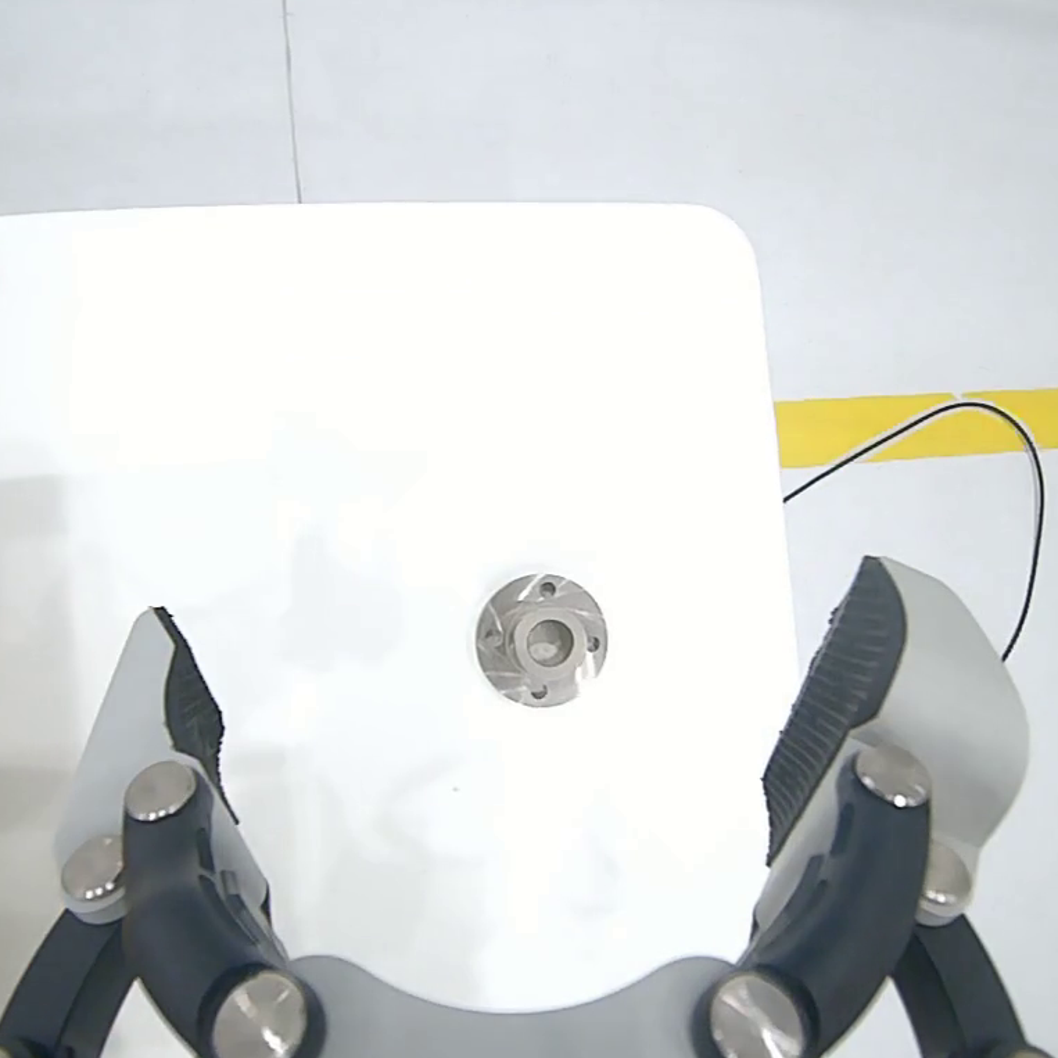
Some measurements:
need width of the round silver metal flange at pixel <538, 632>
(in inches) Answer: Around 2.2 inches
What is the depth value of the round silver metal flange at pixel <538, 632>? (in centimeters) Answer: Around 27.8 centimeters
